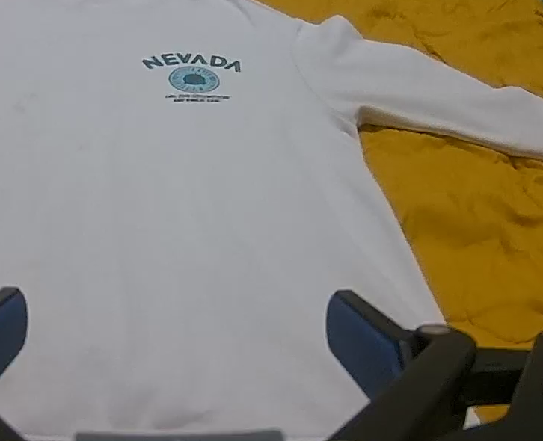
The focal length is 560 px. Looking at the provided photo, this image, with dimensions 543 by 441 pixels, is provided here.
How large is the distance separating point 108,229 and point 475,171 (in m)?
0.356

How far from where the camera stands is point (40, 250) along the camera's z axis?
0.332m

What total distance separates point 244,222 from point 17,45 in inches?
11.99

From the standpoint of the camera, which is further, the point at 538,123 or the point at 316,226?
the point at 538,123

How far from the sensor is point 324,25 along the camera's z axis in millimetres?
633

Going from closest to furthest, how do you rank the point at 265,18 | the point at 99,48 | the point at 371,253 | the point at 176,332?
the point at 176,332
the point at 371,253
the point at 99,48
the point at 265,18

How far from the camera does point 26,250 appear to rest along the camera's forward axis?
1.082 ft

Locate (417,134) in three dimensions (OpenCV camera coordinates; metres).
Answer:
(0.149, -0.083, 0.542)

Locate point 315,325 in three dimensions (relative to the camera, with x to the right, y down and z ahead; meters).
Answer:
(0.028, 0.064, 0.336)

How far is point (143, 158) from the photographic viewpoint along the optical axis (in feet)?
1.337

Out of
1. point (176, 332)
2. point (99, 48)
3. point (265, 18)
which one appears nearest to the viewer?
point (176, 332)

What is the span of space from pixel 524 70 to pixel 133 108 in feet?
1.896

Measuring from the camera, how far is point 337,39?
62.3 cm

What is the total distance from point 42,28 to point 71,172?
0.748ft

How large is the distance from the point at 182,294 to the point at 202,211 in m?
0.071

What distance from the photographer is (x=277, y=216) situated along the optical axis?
39.4 centimetres

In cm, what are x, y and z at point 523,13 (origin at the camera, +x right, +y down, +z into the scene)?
(48.6, -36.5, 91.1)

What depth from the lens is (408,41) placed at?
69.4cm

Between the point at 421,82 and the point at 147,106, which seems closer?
the point at 147,106

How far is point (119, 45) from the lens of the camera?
1.689ft

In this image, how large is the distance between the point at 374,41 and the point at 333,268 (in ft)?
1.219

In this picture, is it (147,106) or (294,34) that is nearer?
(147,106)

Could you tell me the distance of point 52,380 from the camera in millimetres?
277
